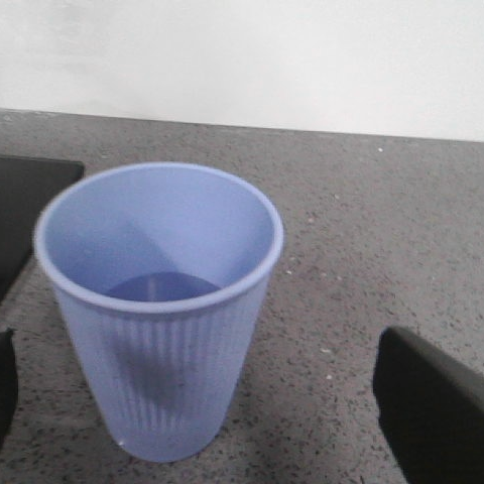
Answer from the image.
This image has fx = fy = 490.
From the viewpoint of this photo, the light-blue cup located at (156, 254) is 214 millimeters away.
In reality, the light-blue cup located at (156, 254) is 74 millimeters wide.
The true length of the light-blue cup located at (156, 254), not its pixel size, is 105 millimeters.
